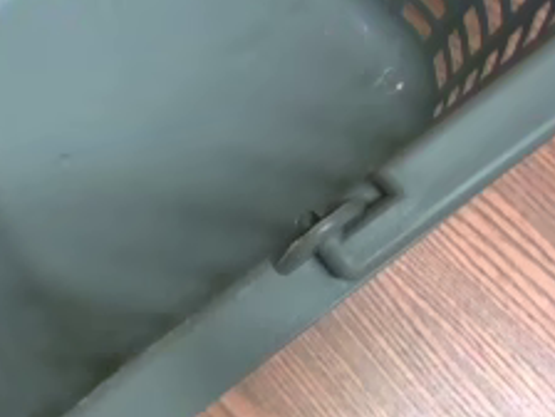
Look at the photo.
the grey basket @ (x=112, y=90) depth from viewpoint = 43.6 centimeters.
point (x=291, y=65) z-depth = 43.8 centimeters.
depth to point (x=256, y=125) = 43.3 centimeters.
